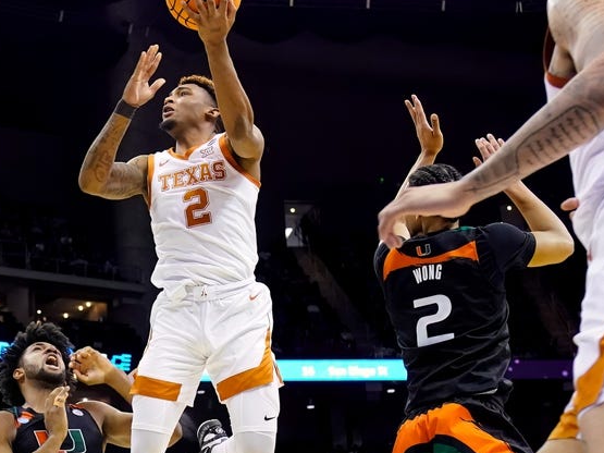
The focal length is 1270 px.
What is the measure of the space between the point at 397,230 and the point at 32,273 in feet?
112

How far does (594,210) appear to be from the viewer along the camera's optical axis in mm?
3555

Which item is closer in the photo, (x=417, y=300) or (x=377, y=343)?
(x=417, y=300)

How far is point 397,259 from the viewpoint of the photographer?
6160mm

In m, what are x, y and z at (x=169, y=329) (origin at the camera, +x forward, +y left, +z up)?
(7.08, 0.74, -0.57)

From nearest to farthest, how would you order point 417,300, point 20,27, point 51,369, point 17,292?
point 417,300 → point 51,369 → point 20,27 → point 17,292

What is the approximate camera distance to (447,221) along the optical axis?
20.6 feet

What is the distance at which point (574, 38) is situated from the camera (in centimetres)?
363

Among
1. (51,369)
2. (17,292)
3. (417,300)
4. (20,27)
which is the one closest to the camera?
(417,300)

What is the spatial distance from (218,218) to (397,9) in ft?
82.3

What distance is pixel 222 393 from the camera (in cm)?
710

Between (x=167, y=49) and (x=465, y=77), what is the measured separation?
9.16 metres

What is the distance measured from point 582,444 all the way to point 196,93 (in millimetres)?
4746

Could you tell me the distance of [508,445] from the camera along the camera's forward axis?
18.5ft

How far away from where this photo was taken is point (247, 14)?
31.5 m

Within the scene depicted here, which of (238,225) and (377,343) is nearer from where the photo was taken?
(238,225)

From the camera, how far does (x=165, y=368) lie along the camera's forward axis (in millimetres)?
6999

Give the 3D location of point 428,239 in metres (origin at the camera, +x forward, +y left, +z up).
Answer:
(6.13, -0.60, -0.06)

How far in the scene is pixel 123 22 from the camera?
33.6m

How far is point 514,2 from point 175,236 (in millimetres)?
24932

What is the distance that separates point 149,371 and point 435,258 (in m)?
1.86

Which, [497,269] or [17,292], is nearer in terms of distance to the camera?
[497,269]

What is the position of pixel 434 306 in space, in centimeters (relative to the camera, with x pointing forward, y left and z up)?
(597, -61, -37)
